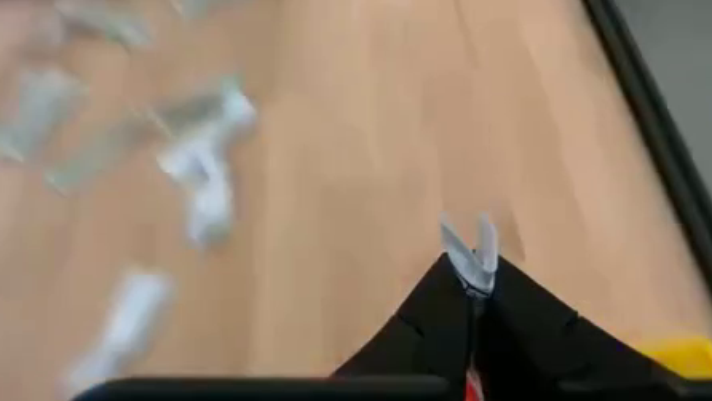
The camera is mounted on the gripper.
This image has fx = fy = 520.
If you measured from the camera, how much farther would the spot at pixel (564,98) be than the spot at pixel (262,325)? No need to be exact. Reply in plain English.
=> By about 6 cm.
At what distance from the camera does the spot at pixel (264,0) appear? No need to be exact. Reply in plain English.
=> I'd estimate 53 cm.
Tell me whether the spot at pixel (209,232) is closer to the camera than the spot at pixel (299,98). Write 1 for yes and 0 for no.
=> 1
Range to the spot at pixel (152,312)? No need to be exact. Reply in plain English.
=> About 37 cm from the camera.
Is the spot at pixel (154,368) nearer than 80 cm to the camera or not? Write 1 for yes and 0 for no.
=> 1
